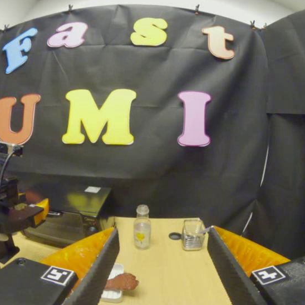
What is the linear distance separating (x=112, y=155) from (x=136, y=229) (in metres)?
0.426

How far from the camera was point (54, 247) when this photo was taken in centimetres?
48.4

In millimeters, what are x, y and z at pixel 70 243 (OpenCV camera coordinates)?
(-281, 342, 483)

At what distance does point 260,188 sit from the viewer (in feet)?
2.856

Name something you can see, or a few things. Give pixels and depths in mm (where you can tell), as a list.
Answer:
- wooden table (165, 302)
- small white tray (112, 294): 306 mm
- wire basket (192, 234)
- small glass bottle (141, 234)

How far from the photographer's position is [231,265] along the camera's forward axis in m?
0.078

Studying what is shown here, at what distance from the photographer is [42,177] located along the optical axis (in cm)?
78.9

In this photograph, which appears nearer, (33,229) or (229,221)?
(33,229)

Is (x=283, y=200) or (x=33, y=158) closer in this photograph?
(x=283, y=200)

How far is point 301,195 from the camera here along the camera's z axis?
0.567m

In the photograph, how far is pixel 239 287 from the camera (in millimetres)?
60

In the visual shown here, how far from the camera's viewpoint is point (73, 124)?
811 millimetres

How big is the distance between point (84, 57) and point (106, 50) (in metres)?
0.123

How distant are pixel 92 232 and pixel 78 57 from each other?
92.7 centimetres

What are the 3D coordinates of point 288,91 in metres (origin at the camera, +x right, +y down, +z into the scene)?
(0.688, -0.375, 0.663)

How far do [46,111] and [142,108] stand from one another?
1.636 ft

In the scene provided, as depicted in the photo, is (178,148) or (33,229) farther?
(178,148)

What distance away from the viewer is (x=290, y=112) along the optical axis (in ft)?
2.190
